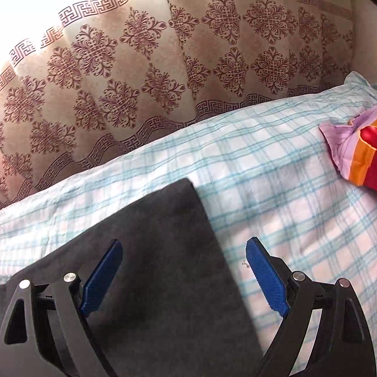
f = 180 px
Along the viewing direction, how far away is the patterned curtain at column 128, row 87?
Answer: 39.0 cm
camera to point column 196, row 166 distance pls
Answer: 20.3 cm
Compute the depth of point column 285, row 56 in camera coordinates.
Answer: 34.4 cm
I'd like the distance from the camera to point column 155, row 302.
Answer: 13.3 cm
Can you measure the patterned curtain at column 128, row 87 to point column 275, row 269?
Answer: 47.9 cm
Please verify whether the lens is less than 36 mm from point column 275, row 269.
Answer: no
